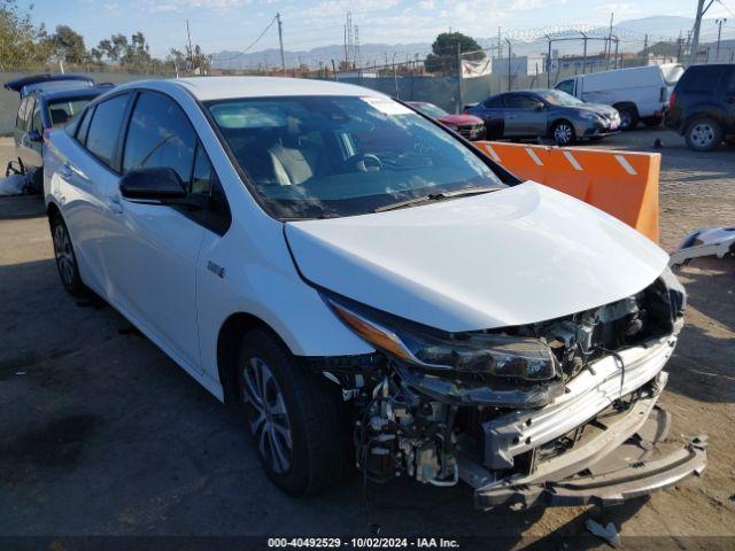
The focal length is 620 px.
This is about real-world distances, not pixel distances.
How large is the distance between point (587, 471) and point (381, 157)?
1964mm

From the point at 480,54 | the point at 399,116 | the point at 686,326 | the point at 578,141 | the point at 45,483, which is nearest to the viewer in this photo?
the point at 45,483

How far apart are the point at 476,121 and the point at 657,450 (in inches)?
587

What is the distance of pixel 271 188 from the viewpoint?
3000 millimetres

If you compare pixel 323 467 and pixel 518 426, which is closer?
pixel 518 426

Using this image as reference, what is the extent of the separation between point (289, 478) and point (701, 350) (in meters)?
3.14

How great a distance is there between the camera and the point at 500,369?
2.20 metres

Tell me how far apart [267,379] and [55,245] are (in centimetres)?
389

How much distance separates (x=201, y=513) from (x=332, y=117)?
2.24 m

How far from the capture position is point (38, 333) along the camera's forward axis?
16.3ft

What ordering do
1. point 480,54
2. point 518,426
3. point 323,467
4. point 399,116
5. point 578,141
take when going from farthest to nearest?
point 480,54, point 578,141, point 399,116, point 323,467, point 518,426

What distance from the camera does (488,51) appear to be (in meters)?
27.3

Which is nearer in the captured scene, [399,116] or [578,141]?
[399,116]

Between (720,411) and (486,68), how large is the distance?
27.4 m

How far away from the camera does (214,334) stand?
3041 millimetres

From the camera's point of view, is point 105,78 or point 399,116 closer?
point 399,116

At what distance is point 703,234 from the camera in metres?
5.84

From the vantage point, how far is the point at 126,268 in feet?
13.1

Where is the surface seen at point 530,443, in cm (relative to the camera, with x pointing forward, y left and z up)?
(224, -58, -60)

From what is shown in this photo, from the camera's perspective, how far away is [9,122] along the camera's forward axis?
2527 centimetres

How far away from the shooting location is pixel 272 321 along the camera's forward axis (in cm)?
255

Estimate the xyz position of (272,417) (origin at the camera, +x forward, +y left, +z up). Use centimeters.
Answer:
(283, 43, -64)

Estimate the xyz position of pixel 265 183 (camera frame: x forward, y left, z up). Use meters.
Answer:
(3.02, 0.49, 0.45)
